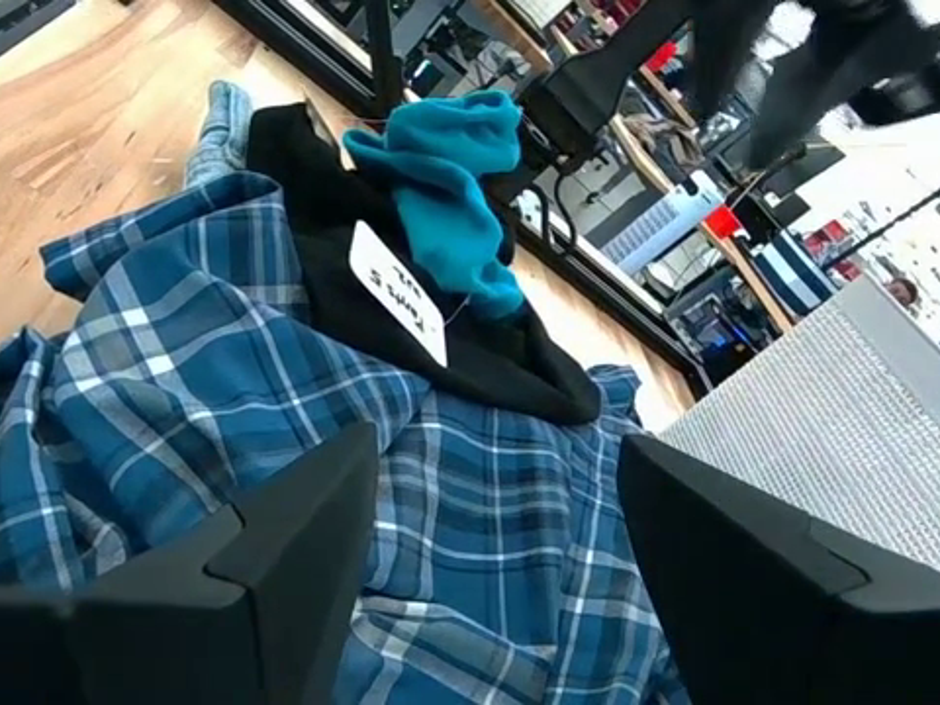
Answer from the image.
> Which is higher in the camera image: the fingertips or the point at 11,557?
the fingertips
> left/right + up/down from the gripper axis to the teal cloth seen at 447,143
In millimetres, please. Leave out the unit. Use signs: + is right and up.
-3, 44
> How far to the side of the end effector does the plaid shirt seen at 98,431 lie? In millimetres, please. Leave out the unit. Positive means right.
-89
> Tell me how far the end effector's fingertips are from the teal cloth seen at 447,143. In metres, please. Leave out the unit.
0.204
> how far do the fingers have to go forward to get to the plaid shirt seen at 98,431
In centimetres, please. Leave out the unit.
3.8
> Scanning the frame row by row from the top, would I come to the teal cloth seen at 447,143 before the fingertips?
yes
